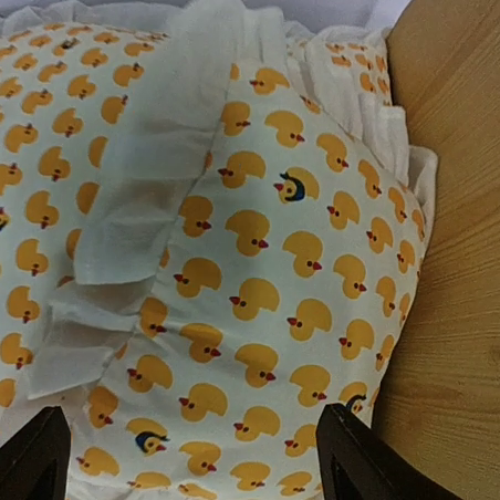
sideways offset the pillow at 270,279 vs gripper
I need it in centimetres. -> Right by 2.9 centimetres
In this wrist-cam shot, should you move up or down to point straight at the pillow at 270,279? -> Up
How far past the fingertips, in the pointing direction, is the pillow at 270,279? I need it in centimetres. -> 5.7 centimetres
